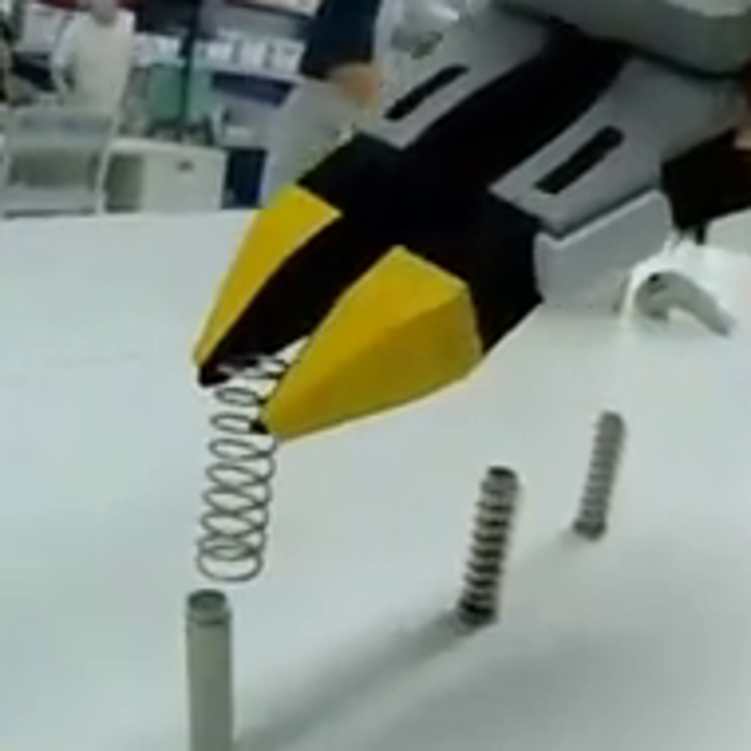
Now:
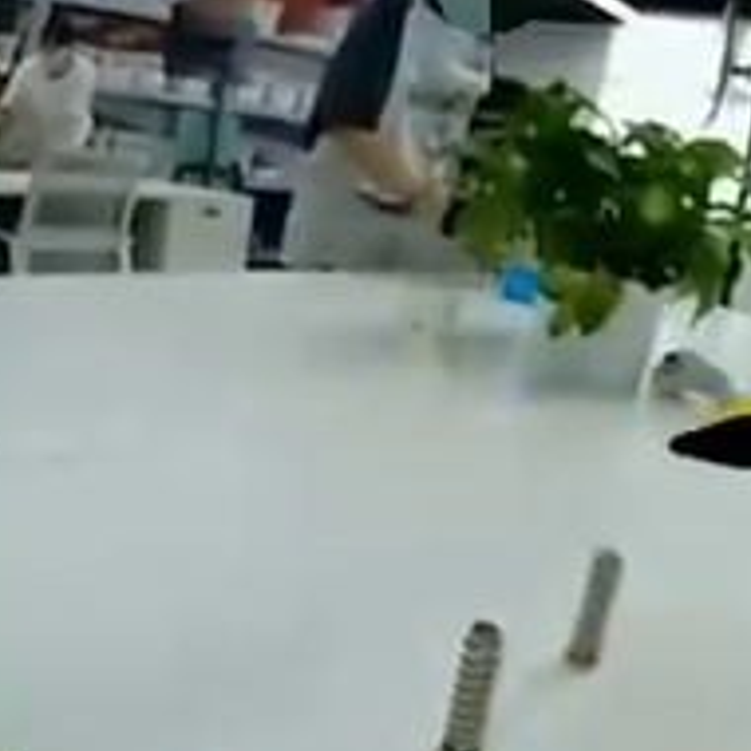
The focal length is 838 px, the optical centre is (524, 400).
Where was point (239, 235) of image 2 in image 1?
[213, 188]
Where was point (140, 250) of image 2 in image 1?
[115, 204]
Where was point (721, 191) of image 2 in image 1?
hidden
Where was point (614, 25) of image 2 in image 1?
out of view
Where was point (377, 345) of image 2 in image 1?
hidden
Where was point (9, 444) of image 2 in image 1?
[2, 357]
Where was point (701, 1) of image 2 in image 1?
out of view
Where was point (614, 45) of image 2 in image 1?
out of view
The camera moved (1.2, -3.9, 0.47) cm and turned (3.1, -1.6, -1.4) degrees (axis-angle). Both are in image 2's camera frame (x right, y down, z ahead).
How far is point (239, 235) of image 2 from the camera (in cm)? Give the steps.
Same point in image 1: (213, 188)
Lens distortion: too large to triangulate
Depth by eye ~ 320.3 cm
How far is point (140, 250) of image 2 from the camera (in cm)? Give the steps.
Same point in image 1: (115, 204)
Lens distortion: too large to triangulate
Depth by eye ~ 294.5 cm
